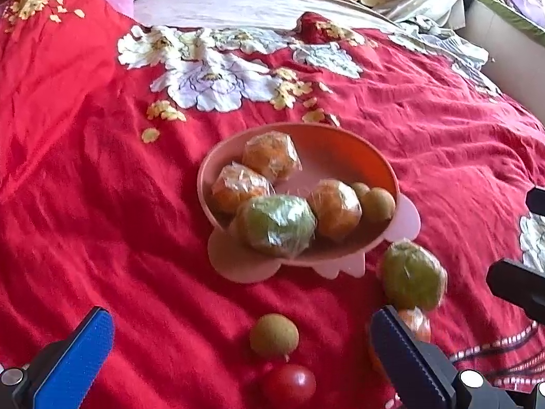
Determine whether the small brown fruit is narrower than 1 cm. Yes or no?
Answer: no
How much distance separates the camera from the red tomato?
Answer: 14.9 cm
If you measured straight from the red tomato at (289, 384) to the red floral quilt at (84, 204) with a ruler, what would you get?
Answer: 19.2 cm
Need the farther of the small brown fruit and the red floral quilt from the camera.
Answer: the red floral quilt
